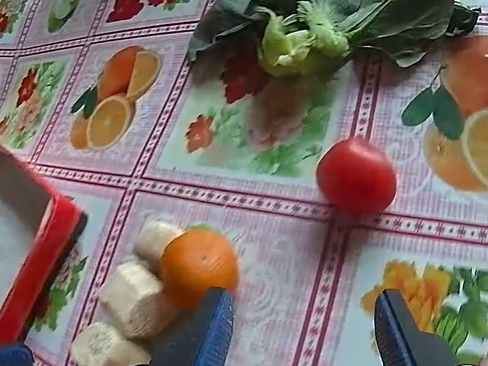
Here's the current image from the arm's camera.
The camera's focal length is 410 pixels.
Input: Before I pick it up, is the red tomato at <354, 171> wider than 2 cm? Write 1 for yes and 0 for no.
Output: 1
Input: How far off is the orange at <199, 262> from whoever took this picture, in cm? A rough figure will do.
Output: It's 16 cm away.
